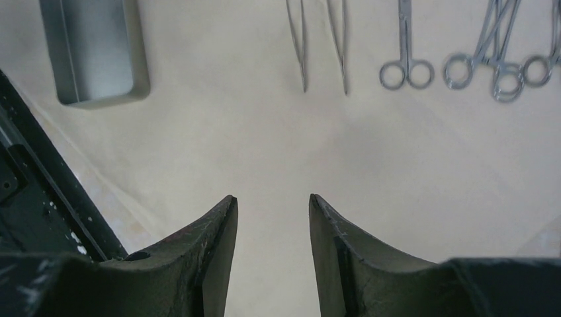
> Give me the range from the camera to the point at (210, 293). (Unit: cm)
Close to 8.9 cm.
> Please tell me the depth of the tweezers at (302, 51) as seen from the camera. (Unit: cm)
Close to 29.4 cm.
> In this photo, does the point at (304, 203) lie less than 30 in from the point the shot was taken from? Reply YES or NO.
YES.
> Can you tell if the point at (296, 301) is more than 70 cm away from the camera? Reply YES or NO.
NO.
